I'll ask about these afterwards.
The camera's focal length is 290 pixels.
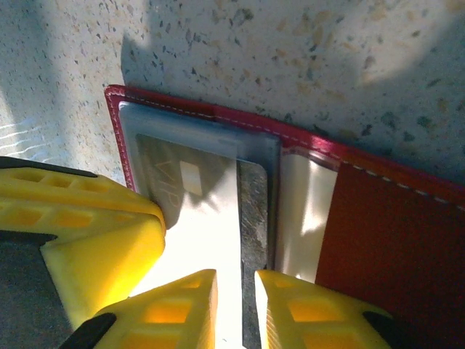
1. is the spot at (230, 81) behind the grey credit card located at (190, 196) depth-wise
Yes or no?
no
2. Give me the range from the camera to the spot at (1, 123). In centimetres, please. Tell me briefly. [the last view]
The camera is 32 cm from the spot at (1, 123).
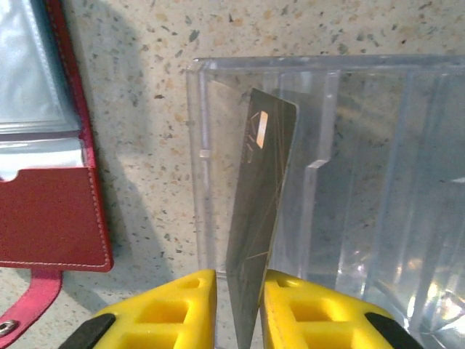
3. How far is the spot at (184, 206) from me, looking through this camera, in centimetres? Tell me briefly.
Roughly 14 cm from the viewpoint.
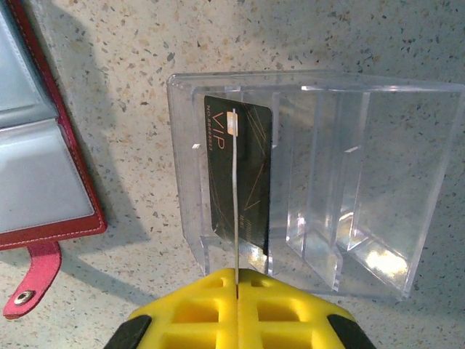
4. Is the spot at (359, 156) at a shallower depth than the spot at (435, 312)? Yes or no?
yes
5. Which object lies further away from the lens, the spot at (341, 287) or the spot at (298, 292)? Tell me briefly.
The spot at (341, 287), it's more distant.
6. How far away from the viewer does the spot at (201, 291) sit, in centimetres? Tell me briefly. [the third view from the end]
I'd say 7 cm.
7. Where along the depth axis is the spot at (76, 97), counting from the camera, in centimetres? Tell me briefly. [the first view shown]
Estimated at 15 cm.
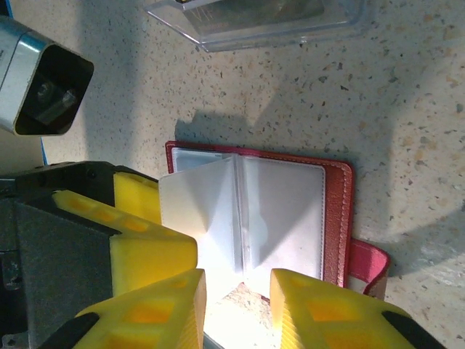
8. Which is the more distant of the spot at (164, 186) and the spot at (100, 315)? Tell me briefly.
The spot at (164, 186) is the more distant one.
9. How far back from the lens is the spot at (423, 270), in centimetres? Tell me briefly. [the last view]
Estimated at 13 cm.
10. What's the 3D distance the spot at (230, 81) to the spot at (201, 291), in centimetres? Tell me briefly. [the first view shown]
roughly 6 cm
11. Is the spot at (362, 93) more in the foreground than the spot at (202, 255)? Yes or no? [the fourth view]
yes
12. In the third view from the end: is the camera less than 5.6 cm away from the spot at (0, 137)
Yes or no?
no
